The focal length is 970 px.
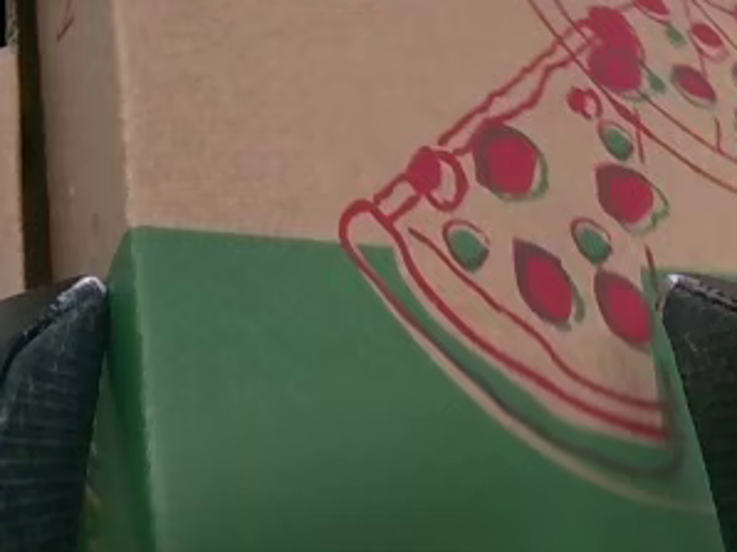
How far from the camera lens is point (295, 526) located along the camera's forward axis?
0.288 feet

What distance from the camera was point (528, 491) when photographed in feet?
0.335

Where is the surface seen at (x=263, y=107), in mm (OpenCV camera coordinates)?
(-12, -19, 109)

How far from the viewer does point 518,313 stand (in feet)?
0.372

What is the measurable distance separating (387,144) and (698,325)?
4.1cm

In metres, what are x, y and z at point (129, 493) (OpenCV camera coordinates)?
(-0.022, 0.019, 0.087)

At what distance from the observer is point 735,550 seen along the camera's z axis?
101mm

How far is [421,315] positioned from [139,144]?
0.115 feet

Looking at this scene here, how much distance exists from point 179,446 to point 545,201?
61mm

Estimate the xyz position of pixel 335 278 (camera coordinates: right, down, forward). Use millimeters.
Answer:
(-4, 0, 103)

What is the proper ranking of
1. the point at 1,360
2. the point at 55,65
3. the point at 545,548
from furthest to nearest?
1. the point at 55,65
2. the point at 545,548
3. the point at 1,360

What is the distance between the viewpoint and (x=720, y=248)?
0.139 m

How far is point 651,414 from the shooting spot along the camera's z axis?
0.116m

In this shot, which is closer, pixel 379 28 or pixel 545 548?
pixel 545 548

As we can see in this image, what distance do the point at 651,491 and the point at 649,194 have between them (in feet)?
0.147

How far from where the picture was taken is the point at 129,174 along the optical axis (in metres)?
0.096

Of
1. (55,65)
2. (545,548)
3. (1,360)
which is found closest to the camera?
(1,360)

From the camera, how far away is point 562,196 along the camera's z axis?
12.8 centimetres

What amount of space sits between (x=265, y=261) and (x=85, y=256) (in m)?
0.022

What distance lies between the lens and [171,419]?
0.086m

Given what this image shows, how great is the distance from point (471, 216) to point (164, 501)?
5.3 centimetres

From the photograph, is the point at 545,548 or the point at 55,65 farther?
the point at 55,65
